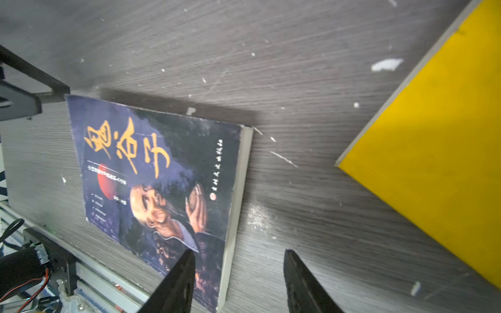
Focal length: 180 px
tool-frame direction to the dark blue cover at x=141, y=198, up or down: Down
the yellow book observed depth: 7.9 cm
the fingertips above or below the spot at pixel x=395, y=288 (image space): Above
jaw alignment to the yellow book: 8.5 cm to the right and 5.3 cm up
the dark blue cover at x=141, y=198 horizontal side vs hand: Left
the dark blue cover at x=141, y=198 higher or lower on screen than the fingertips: Higher
